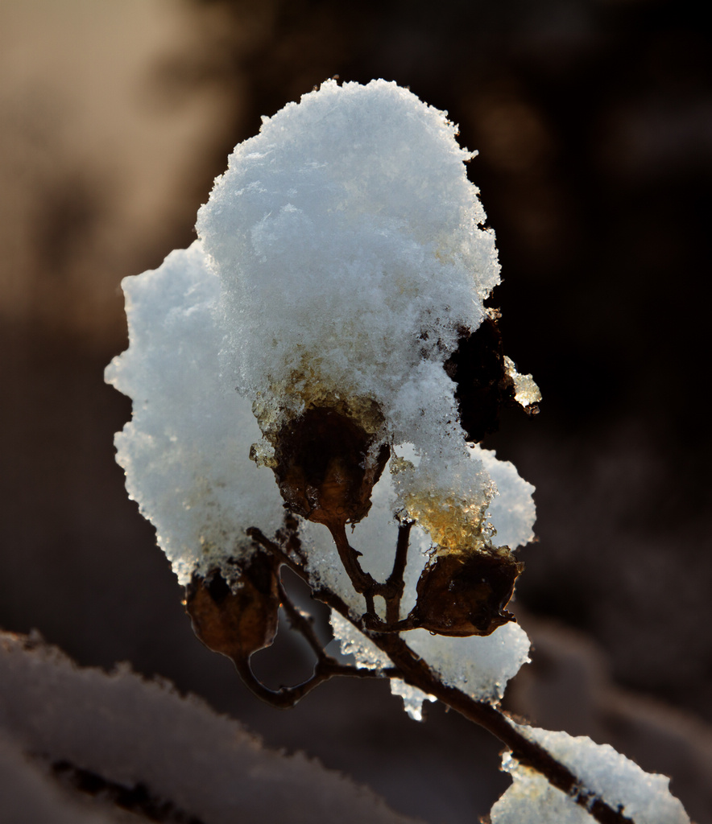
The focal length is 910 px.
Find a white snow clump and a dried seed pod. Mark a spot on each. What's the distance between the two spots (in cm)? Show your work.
White snow clump: at (312, 319), depth ≈ 8.3 cm
Dried seed pod: at (329, 467), depth ≈ 8.2 cm
Offset across the image ≈ 1.3 cm
Depth offset = 8.3 - 8.2 = 0.1 cm
Total distance = sqrt(offset across the image^2 + depth offset^2) = sqrt(1.3^2 + 0.1^2) = 1.3 cm
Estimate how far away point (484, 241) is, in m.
0.088
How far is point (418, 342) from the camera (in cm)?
8.4
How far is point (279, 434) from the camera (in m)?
0.083
